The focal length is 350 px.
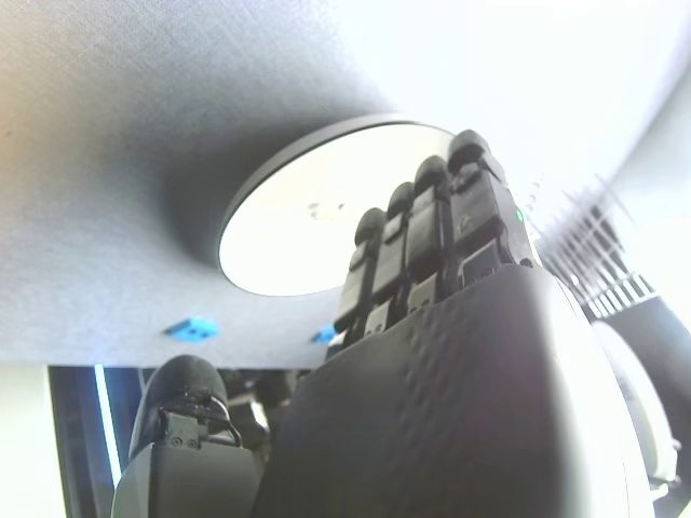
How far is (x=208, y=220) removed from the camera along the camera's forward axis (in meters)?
0.233

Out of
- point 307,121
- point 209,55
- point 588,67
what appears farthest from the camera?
point 588,67

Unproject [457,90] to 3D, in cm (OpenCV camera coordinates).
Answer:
(5.8, -12.3, 23.5)

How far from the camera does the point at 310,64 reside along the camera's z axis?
6.73 inches

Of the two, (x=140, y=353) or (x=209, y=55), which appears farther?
(x=140, y=353)

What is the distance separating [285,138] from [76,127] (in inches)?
3.75

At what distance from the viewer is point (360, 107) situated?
0.208 m

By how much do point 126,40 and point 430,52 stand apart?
14.7cm

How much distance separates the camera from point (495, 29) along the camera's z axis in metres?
0.207

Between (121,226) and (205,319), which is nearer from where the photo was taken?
(121,226)

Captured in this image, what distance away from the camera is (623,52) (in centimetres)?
29.6

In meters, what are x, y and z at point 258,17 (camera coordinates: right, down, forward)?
(-0.045, -0.104, 0.143)

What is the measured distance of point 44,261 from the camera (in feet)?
0.651

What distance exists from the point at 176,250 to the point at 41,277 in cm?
7.5

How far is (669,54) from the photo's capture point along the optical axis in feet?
1.102

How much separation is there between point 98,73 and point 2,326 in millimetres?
200

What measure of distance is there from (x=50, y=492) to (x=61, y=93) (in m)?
0.523

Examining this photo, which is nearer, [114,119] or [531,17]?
[114,119]

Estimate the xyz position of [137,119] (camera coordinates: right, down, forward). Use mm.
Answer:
(-102, -69, 155)

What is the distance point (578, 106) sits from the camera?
1.101ft

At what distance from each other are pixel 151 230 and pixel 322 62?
0.141 meters

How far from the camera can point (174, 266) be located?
10.22 inches

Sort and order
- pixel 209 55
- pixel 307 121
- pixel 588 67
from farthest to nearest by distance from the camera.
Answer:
1. pixel 588 67
2. pixel 307 121
3. pixel 209 55
